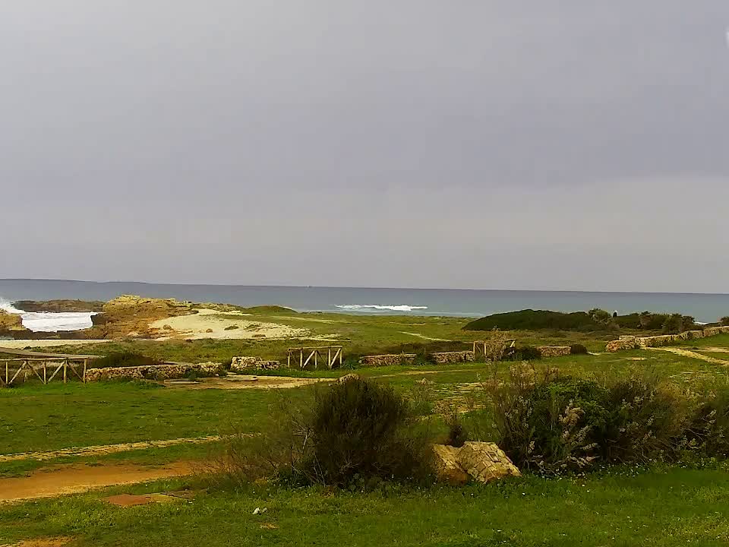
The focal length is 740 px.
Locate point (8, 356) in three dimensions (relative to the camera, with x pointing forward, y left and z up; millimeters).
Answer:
(40636, 19315, -4524)

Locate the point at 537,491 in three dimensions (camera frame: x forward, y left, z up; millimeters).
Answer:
(11332, -2649, -3348)

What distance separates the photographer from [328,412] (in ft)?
40.9

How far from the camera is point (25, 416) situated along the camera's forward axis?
2163 centimetres

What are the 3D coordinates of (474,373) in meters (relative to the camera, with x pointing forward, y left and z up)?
(33.02, -4.93, -4.46)

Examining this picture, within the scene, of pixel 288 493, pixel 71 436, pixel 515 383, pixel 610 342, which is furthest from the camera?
pixel 610 342

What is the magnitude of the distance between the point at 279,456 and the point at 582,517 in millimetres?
5139

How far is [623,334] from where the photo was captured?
58823 millimetres

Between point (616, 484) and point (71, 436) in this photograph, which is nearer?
point (616, 484)

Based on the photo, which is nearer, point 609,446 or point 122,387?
point 609,446

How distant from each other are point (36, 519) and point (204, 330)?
211 feet

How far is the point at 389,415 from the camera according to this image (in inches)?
492

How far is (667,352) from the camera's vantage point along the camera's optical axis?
1614 inches

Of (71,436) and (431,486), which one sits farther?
(71,436)

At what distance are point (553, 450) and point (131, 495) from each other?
7.07 metres

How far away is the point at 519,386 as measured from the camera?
13.6 metres

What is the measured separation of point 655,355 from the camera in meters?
39.3

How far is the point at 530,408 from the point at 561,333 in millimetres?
49170

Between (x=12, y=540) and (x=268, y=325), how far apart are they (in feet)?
210

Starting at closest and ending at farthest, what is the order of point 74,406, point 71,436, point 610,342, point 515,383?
point 515,383, point 71,436, point 74,406, point 610,342

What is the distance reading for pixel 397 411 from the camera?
12.6 meters

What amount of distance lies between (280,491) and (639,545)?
552cm

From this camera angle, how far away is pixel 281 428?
1272 centimetres
